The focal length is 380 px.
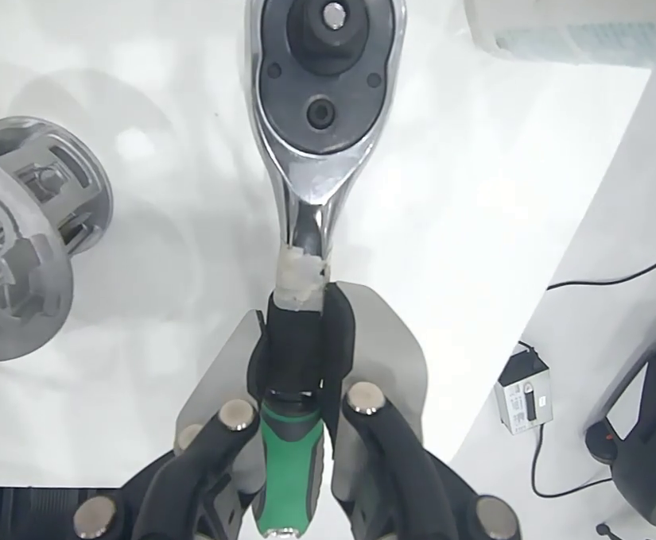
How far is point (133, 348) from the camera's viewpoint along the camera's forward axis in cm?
15.8

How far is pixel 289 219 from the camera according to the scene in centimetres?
9.9

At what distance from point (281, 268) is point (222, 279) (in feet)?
0.17

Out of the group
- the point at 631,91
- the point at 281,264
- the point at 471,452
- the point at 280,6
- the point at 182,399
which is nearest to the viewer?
the point at 280,6

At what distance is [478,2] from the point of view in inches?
4.26

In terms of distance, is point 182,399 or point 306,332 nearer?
point 306,332

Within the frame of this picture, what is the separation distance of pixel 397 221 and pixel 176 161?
7.9cm

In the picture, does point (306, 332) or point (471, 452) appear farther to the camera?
point (471, 452)

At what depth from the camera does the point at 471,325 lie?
0.569 ft

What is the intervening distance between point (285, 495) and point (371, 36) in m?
0.13

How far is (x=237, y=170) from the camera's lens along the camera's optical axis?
12.8 cm

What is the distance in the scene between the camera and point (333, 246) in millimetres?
145

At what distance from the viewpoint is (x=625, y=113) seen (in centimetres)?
13.6

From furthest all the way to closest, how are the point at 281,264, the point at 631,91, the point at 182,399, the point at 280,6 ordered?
the point at 182,399
the point at 631,91
the point at 281,264
the point at 280,6

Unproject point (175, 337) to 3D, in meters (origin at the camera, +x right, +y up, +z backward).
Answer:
(-0.066, -0.031, -0.158)

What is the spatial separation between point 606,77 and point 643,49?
74 mm

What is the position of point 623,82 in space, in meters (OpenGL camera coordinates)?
(0.100, 0.063, -0.130)

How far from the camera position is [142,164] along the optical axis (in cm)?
12.3

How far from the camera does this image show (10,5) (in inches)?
3.85

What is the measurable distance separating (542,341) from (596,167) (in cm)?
101.8

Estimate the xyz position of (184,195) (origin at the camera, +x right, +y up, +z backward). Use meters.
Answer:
(-0.050, 0.024, -0.130)

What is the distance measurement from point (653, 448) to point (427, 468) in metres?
1.41

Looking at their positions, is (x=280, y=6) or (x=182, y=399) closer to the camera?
(x=280, y=6)
